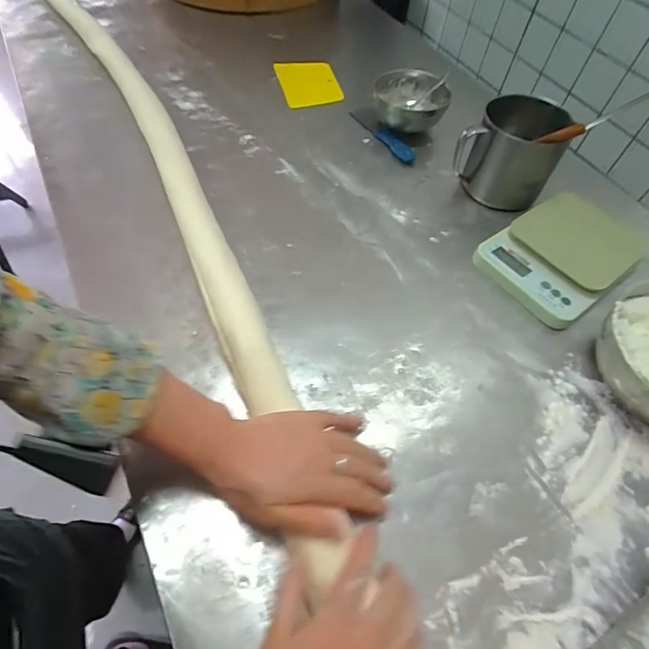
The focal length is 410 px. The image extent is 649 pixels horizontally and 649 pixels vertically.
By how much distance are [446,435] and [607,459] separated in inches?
6.44

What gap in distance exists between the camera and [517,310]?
1.677 feet

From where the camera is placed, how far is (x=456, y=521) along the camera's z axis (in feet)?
1.252

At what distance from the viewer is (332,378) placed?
451 mm

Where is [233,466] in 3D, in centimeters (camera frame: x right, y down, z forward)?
(-7.0, 10.9, 31.7)

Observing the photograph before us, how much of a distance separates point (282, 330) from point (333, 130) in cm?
41.6

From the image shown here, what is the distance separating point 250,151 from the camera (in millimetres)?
669

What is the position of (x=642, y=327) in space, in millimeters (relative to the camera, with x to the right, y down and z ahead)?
(356, 3, 463)

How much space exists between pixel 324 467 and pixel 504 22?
1.363 meters

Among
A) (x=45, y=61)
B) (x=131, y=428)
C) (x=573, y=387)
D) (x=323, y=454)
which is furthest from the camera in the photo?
(x=45, y=61)

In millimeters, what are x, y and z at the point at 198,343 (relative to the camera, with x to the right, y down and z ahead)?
(-142, 22, 465)

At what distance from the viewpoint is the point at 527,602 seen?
1.142 ft

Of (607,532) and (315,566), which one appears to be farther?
(607,532)

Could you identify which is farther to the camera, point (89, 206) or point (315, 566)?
point (89, 206)

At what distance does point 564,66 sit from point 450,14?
0.494m

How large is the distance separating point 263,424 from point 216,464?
52 millimetres

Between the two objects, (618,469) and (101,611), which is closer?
(618,469)

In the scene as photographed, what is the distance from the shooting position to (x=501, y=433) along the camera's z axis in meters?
0.428

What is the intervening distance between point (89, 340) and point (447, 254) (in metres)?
0.438

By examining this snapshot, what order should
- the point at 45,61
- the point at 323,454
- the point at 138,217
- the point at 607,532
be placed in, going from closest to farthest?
the point at 323,454 < the point at 607,532 < the point at 138,217 < the point at 45,61

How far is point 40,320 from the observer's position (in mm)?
276

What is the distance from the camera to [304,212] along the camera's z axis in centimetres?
59.2

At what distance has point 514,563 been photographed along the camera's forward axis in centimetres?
36.4
